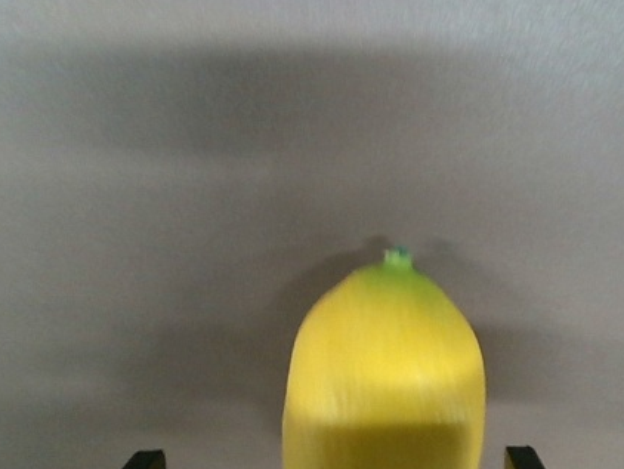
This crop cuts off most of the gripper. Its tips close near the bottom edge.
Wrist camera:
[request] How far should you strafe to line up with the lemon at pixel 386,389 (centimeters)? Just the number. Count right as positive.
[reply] 1.4
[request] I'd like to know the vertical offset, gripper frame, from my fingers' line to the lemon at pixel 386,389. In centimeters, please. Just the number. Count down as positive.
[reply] -2.6
